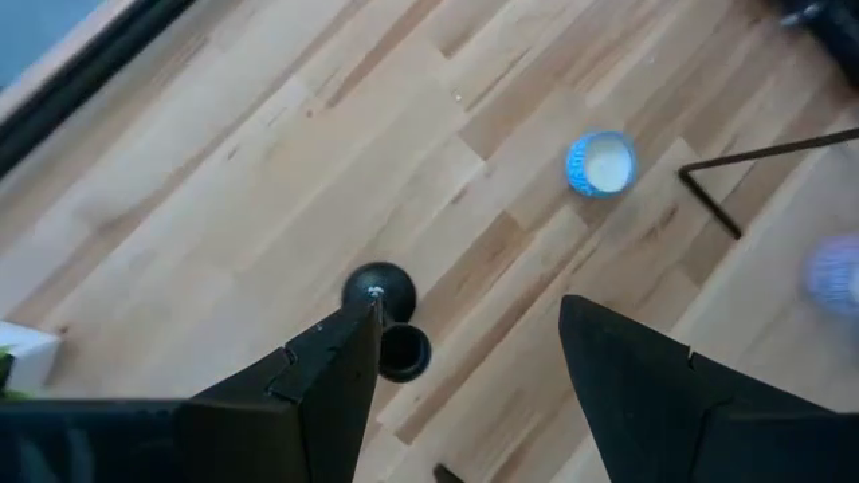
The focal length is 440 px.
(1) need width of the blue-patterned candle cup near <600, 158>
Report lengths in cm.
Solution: 6.8 centimetres
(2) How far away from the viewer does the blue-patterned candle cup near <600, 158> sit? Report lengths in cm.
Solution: 41.4 centimetres
